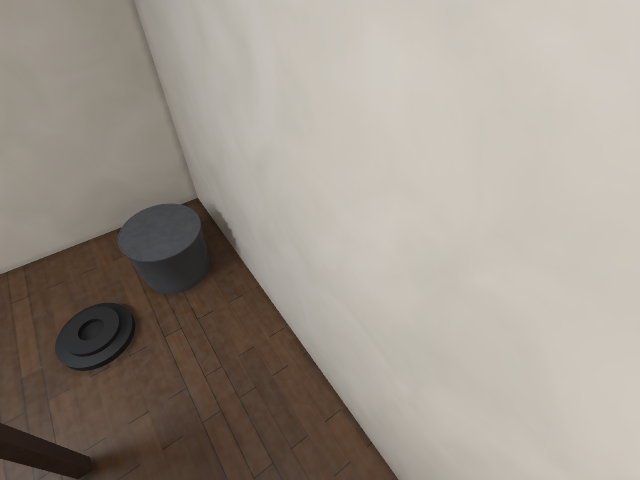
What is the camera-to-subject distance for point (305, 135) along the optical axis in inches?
32.05

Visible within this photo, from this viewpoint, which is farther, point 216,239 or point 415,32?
point 216,239

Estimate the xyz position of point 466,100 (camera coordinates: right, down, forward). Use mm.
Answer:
(190, -181, 437)

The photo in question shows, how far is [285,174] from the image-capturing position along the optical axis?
39.78 inches

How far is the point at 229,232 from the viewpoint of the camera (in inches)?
82.20

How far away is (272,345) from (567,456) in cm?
138.2

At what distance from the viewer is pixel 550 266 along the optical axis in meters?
0.439

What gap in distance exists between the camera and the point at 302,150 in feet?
2.818

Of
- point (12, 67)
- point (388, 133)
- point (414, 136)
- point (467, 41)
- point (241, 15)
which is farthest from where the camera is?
point (12, 67)

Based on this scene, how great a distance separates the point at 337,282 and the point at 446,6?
759 millimetres

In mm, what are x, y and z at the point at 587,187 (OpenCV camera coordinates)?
(289, -57, 365)

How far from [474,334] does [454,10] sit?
511mm

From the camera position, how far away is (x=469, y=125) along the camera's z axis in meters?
0.448

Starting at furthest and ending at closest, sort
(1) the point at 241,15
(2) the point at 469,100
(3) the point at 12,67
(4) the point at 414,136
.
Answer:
1. (3) the point at 12,67
2. (1) the point at 241,15
3. (4) the point at 414,136
4. (2) the point at 469,100

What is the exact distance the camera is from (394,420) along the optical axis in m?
1.139

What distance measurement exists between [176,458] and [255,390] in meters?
0.405

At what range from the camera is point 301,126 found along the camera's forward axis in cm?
81.2

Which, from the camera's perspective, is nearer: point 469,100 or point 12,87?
point 469,100

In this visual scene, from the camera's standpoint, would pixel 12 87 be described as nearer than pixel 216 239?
Yes

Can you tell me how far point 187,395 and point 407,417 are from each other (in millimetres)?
1063

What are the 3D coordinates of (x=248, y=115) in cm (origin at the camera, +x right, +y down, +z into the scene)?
(-22.3, -38.8, 105.1)

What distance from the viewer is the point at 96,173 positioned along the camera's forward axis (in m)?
1.978

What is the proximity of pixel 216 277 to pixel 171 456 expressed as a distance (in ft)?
3.019
